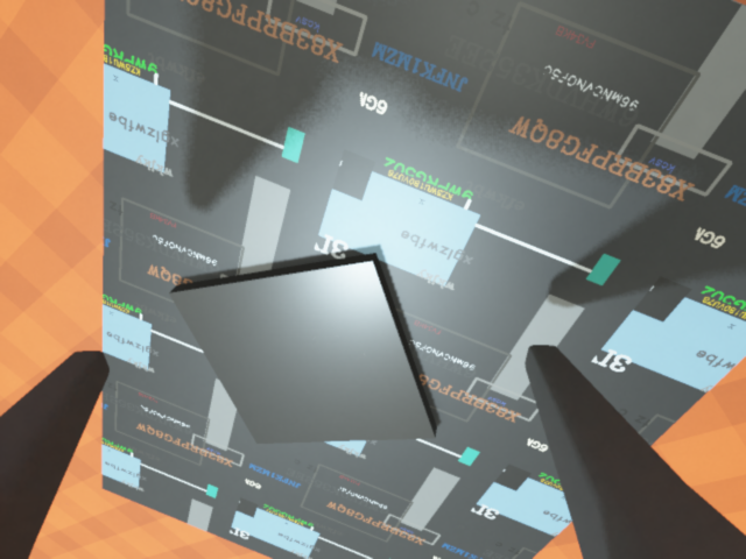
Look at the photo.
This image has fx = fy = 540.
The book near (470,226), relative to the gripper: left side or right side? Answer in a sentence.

Relative to the gripper, the book near (470,226) is on the right.

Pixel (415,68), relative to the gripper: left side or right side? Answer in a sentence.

Relative to the gripper, pixel (415,68) is on the right.

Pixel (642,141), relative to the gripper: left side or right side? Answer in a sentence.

Relative to the gripper, pixel (642,141) is on the right.

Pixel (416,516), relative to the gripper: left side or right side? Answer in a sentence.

Relative to the gripper, pixel (416,516) is on the right.

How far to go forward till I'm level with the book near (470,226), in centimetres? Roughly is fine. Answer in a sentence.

The approach depth from the fingertips to the book near (470,226) is about 2 centimetres.

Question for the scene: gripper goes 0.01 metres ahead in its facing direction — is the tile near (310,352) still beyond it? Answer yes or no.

yes

